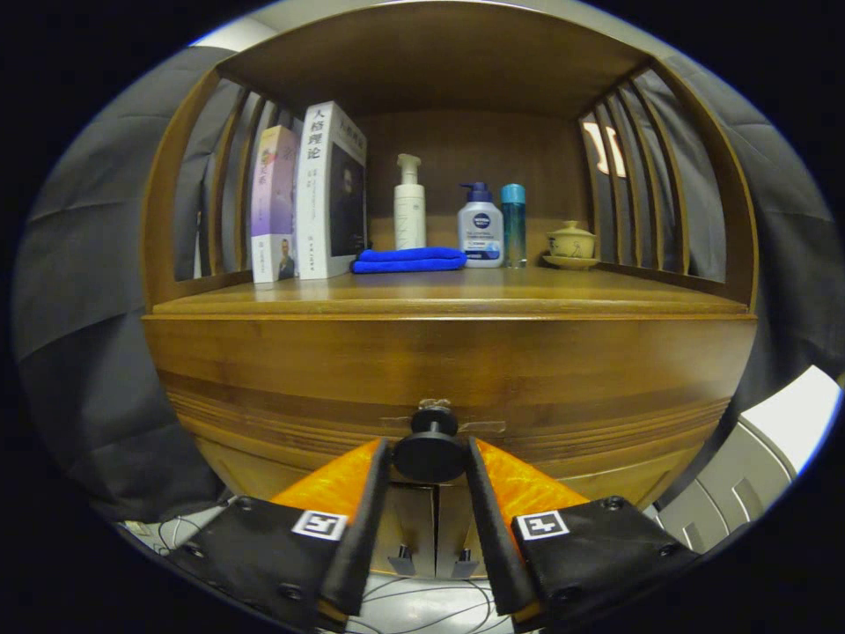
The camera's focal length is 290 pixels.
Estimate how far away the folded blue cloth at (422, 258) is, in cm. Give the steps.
Real size ≈ 13.6 cm
Edges: (353, 262), (466, 257)
Size in the image = √((466 − 353)² + (262 − 257)²) = 113 px
Distance from the camera = focal length × real size ÷ size in the image = 290 × 13.6 ÷ 113 = 34.9 cm
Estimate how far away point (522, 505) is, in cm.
7.8
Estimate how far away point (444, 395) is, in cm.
16.3
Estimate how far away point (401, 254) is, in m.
0.331
